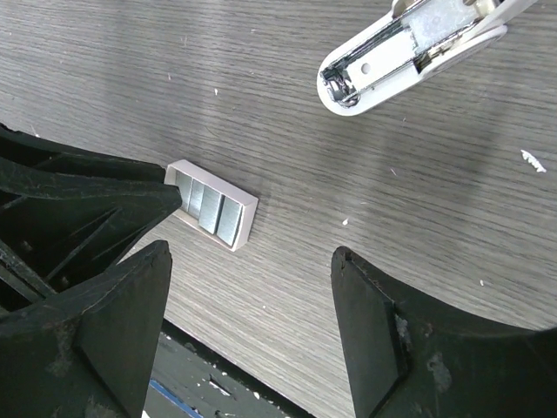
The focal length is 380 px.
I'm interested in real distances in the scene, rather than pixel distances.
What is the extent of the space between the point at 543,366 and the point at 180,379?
291mm

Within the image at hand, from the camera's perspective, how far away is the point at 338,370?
208 millimetres

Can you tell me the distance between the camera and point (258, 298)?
0.733 feet

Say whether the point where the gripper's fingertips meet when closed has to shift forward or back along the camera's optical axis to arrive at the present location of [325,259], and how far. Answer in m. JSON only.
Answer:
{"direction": "forward", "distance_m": 0.042}

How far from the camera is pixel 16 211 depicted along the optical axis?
142 mm

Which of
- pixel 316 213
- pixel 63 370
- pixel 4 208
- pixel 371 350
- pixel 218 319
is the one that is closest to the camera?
pixel 63 370

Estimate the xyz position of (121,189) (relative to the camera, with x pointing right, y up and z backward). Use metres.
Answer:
(-0.075, 0.009, -0.175)

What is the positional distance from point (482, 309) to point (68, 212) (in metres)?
0.181

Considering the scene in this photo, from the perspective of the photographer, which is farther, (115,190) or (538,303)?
(115,190)

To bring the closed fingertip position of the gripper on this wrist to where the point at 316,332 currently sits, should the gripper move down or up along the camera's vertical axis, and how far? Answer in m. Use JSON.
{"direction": "down", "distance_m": 0.050}

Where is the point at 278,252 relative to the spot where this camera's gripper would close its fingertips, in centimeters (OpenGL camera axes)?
(1.2, -0.6, -5.6)

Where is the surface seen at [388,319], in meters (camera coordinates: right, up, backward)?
(0.024, -0.025, -0.085)

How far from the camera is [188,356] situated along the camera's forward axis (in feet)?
0.905

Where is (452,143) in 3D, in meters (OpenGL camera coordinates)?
(0.066, 0.025, -0.147)

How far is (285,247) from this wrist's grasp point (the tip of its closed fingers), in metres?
0.055

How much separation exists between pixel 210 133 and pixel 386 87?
10.1cm

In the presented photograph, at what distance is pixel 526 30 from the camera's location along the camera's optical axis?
12.6 cm

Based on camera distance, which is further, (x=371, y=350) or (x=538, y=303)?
(x=538, y=303)

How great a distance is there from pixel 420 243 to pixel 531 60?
0.077 m

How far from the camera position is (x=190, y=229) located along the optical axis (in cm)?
23.8

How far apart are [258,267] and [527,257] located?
5.04 inches

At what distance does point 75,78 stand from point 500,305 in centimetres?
28.4

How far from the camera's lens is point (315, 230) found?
189 mm

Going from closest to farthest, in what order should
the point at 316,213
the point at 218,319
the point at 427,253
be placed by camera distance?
the point at 427,253 → the point at 316,213 → the point at 218,319

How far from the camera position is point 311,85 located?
0.169 m

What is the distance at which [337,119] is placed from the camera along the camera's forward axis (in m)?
0.168

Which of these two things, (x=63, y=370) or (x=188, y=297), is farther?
(x=188, y=297)
